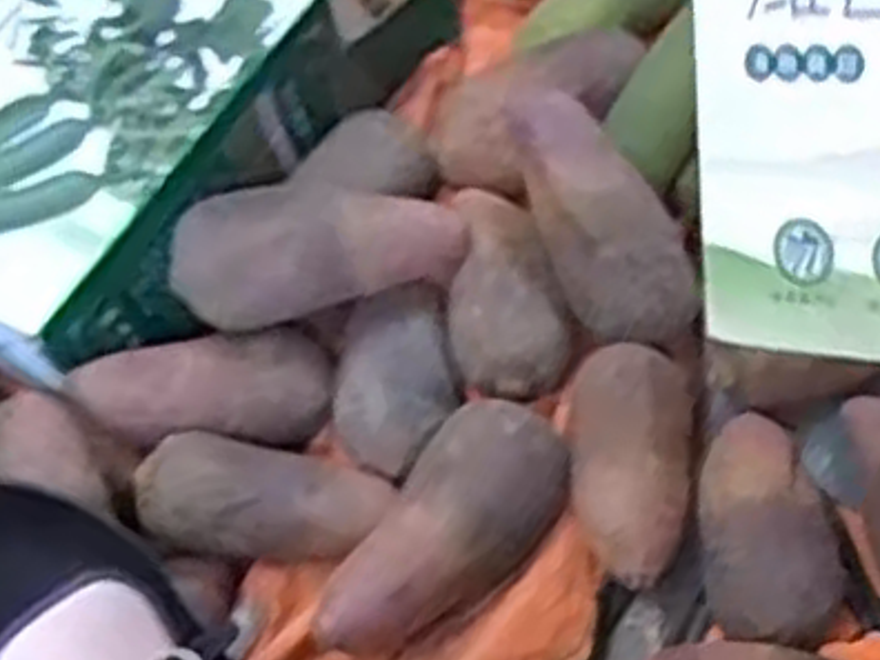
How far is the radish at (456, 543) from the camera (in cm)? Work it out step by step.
Edges: (538, 412), (361, 656)
True size: about 16.6 cm
Size in pixels = sqrt((538 - 361)^2 + (656 - 412)^2) = 301 px
Focal length: about 1380 px
Depth = focal length * true size / size in pixels = 1380 * 16.6 / 301 = 76.1 cm
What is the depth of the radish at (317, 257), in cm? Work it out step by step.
Edges: (169, 278), (463, 220)
True size: about 17.1 cm
Size in pixels = sqrt((463 - 169)^2 + (278 - 220)^2) = 300 px
Depth = focal length * true size / size in pixels = 1380 * 17.1 / 300 = 78.7 cm
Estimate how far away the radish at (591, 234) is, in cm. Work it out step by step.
Edges: (556, 90), (660, 348)
True size: about 16.4 cm
Size in pixels = sqrt((660 - 556)^2 + (348 - 90)^2) = 278 px
Depth = focal length * true size / size in pixels = 1380 * 16.4 / 278 = 81.4 cm
